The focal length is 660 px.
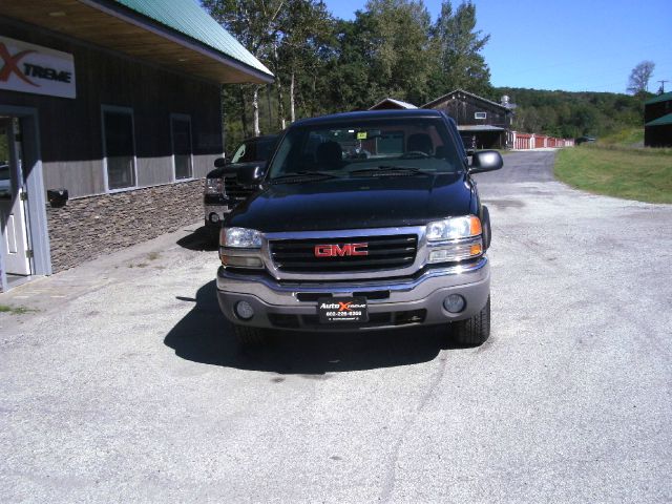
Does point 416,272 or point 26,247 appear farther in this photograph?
point 26,247

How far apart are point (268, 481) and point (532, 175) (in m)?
25.8

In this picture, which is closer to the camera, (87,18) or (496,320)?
(496,320)

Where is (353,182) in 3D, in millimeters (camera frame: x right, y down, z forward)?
(143, -577, 5453)

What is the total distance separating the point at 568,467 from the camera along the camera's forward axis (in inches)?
136

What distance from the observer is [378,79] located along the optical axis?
71.6m

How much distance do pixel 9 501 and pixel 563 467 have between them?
9.35 ft

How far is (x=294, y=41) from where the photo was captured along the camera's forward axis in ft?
114

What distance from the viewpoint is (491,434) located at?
388 cm

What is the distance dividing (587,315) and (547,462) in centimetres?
309

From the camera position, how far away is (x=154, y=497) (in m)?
3.34

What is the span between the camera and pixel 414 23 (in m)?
69.2

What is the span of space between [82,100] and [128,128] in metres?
1.74

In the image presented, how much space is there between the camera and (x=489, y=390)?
4539 mm

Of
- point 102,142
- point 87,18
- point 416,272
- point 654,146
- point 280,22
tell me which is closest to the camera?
point 416,272

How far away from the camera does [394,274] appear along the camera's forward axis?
4574mm

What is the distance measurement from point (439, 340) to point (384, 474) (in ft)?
7.46

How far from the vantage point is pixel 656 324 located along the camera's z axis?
232 inches

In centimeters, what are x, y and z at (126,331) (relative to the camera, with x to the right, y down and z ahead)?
(-204, 77, 643)

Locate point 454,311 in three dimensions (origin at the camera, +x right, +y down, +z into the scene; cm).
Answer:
(83, 42, 466)

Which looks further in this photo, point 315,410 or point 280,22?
point 280,22

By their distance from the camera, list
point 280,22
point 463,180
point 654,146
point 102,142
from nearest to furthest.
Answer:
1. point 463,180
2. point 102,142
3. point 280,22
4. point 654,146

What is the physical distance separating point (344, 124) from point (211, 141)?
10931 millimetres
